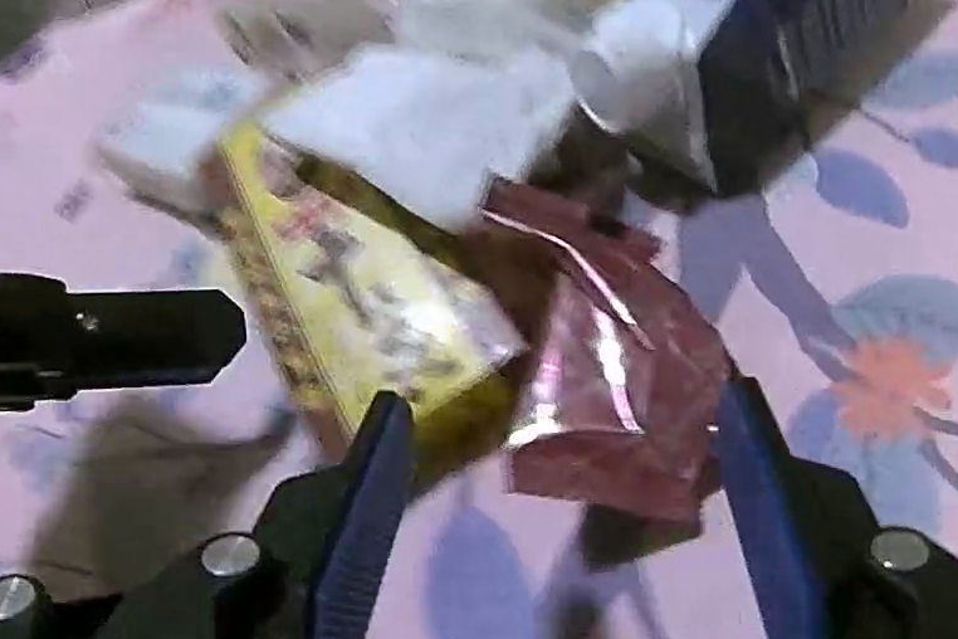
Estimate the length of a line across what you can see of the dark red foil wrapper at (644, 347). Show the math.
Real size ≈ 3.9 cm
Endpoints: (531, 358), (721, 341)
Apparent size = √((721 - 531)² + (358 - 341)²) = 191 px
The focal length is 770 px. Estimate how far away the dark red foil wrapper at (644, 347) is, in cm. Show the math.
Depth = focal length · real size / apparent size = 770 · 3.9 / 191 = 15.7 cm
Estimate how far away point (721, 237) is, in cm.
20.6
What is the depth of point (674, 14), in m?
0.20
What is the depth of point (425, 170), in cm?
18.4
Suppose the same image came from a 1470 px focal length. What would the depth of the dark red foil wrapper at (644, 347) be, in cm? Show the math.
Depth = focal length · real size / apparent size = 1470 · 3.9 / 191 = 30.0 cm
